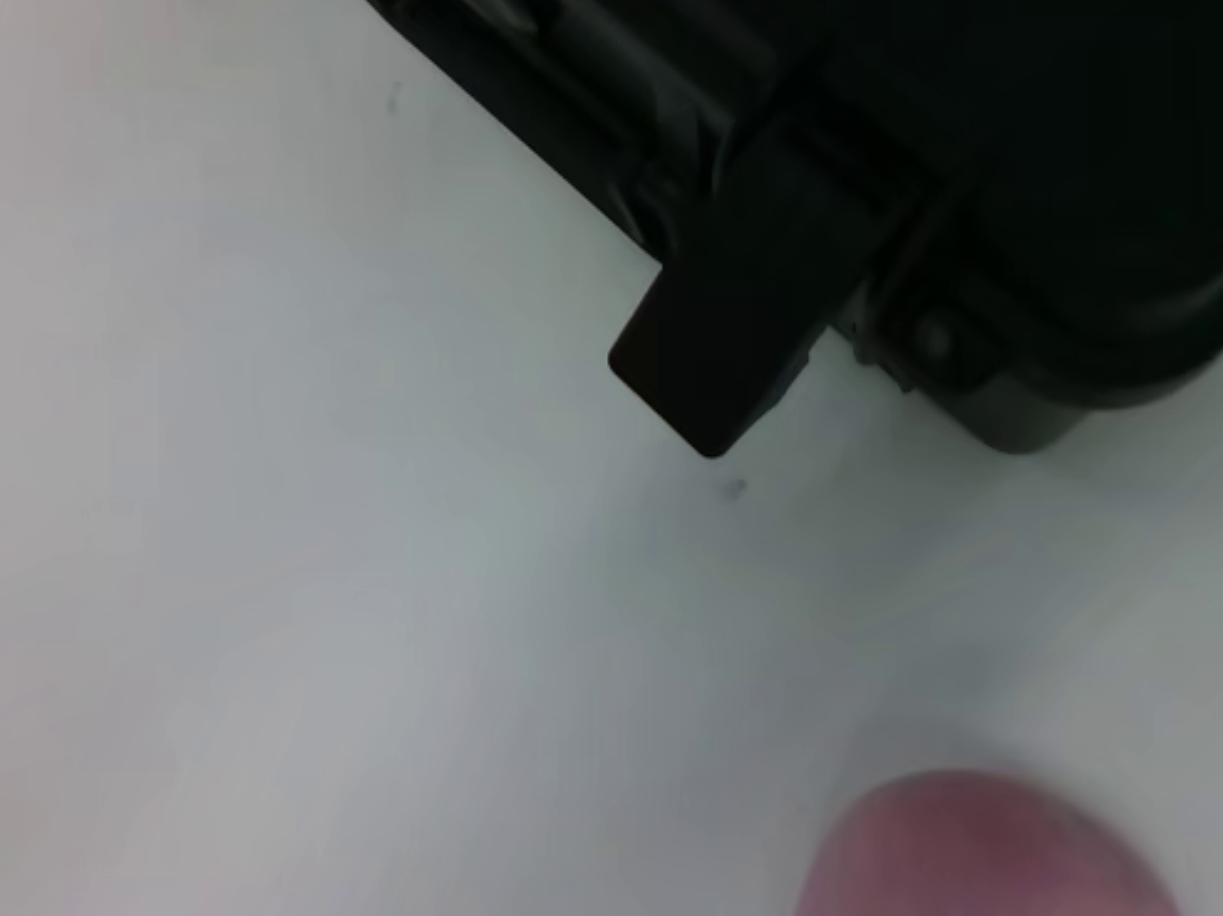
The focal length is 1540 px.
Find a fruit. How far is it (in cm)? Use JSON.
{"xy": [986, 855], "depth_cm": 27.8}
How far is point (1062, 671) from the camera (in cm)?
29.8
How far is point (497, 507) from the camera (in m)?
0.33
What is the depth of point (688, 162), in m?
0.27
